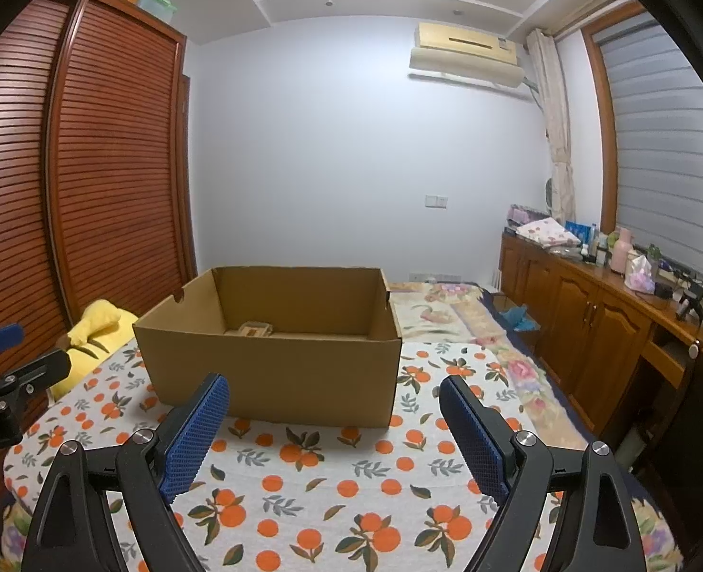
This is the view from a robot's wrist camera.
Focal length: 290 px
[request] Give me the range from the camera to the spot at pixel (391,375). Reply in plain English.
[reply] It's about 0.9 feet away.
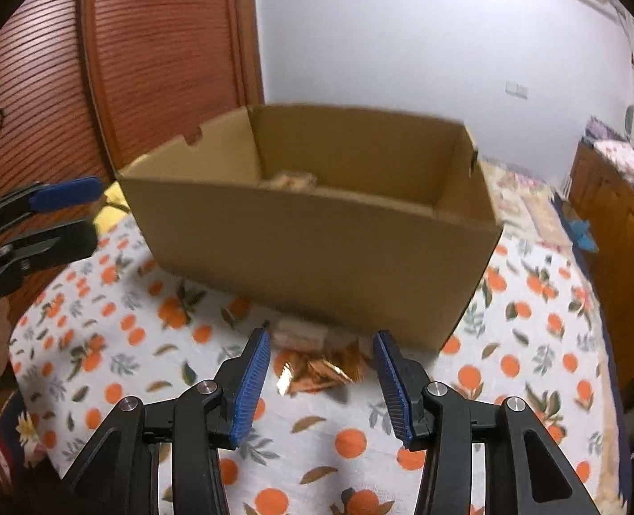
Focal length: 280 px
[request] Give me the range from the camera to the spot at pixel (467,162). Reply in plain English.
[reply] It's about 0.7 feet away.
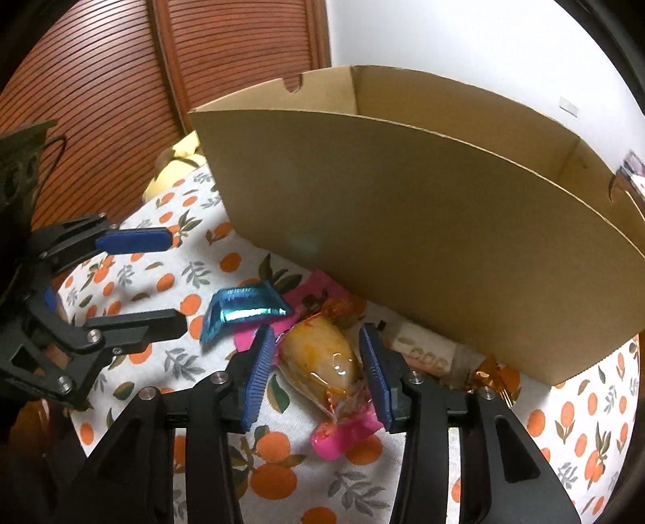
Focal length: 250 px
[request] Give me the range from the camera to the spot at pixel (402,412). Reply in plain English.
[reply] It's about 0.2 feet away.
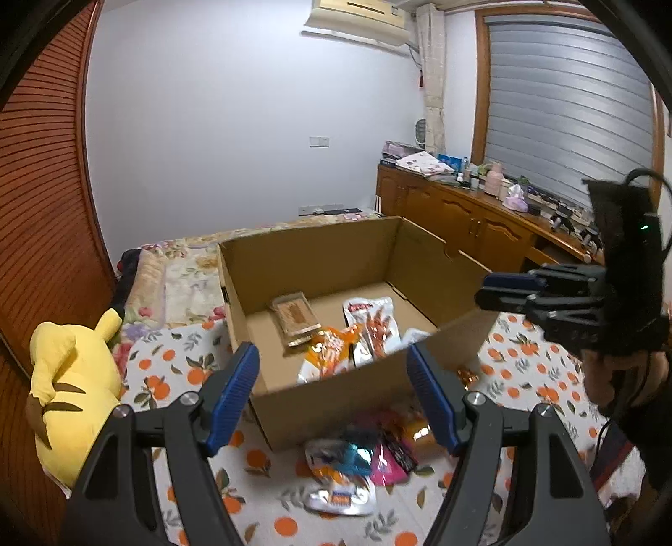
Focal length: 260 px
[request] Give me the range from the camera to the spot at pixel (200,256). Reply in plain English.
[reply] It's about 3.6 feet away.
